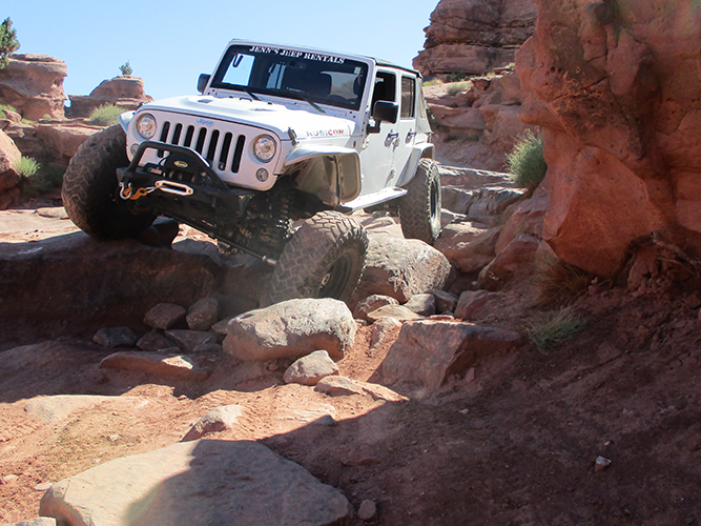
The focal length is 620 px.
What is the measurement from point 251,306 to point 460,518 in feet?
11.6

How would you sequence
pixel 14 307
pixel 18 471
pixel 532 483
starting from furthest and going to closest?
pixel 14 307 > pixel 18 471 > pixel 532 483

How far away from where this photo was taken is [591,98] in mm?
2879

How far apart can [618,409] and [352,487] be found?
123cm

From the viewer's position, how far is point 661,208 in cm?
314

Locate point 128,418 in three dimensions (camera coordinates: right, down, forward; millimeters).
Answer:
(-1240, 866, 3444)

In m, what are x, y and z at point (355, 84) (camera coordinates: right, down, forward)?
(0.05, -1.81, 6.20)

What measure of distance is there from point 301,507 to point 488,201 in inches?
330

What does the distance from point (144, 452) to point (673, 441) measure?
7.53ft

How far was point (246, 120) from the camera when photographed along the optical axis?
454 centimetres

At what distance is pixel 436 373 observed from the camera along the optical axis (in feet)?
11.8

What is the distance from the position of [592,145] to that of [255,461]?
2.24 metres

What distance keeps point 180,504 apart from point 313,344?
6.26 feet

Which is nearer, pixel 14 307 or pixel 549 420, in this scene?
pixel 549 420

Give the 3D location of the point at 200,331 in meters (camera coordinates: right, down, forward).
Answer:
(-1.19, 0.55, 4.88)

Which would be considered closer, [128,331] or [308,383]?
[308,383]

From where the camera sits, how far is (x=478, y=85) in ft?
64.1

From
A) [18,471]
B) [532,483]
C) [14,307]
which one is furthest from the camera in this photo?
[14,307]

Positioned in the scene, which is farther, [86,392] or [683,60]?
[86,392]

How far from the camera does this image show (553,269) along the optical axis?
4.19 meters

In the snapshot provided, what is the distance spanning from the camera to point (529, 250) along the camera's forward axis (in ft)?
17.1

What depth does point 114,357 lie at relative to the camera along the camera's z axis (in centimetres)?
424

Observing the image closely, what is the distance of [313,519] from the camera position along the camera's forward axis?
7.49 feet
